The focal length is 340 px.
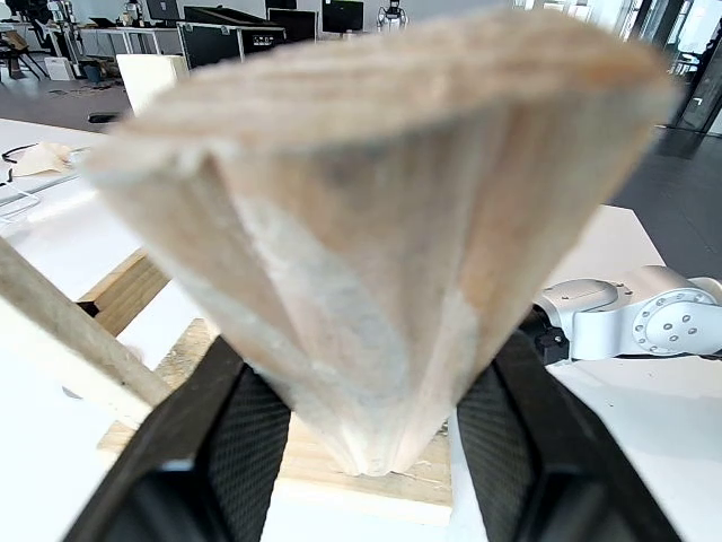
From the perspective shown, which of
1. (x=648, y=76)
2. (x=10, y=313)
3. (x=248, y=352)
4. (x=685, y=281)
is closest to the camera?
(x=648, y=76)

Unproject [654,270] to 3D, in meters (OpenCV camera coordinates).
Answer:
(0.212, -0.019, 0.254)

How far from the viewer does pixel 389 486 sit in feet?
0.68

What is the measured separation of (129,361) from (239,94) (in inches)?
6.36

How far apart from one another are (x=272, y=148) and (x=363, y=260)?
18 millimetres

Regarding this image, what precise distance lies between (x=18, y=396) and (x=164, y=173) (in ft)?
1.22

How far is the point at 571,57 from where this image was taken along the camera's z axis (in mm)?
40

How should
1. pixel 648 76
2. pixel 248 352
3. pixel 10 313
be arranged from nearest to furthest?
pixel 648 76 → pixel 248 352 → pixel 10 313

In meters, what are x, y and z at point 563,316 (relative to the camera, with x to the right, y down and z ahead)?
(0.141, 0.015, 0.247)

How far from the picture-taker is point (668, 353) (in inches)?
9.81

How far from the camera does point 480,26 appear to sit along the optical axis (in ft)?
0.16

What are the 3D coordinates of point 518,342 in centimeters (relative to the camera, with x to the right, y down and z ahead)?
(3.0, 0.9, 6.9)

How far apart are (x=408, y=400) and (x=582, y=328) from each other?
0.748 ft

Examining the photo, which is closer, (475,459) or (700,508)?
(475,459)

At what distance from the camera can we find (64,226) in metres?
0.50

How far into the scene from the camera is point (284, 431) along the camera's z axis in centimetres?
8.1

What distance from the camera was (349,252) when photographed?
0.05m

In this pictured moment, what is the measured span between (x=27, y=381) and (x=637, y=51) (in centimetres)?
42.5

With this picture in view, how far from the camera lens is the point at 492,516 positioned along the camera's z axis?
6.7 cm

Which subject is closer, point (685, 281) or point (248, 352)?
point (248, 352)

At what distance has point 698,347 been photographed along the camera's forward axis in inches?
9.59

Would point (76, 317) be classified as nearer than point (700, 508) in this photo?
Yes

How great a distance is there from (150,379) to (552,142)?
7.93 inches
